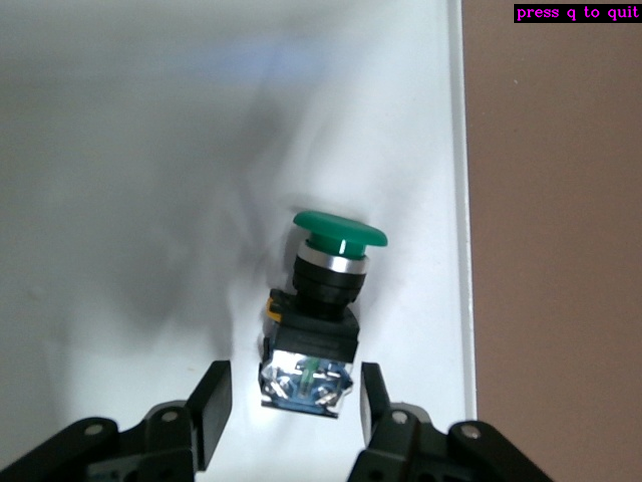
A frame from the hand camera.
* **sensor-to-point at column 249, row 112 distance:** 6.7 in
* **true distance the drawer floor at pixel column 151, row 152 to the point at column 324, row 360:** 4.5 in
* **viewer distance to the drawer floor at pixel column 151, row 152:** 6.6 in
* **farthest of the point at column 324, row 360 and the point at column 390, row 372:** the point at column 390, row 372
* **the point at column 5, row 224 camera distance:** 6.4 in
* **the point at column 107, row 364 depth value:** 6.8 in
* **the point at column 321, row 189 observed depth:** 7.0 in
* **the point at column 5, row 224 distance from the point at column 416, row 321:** 7.4 in
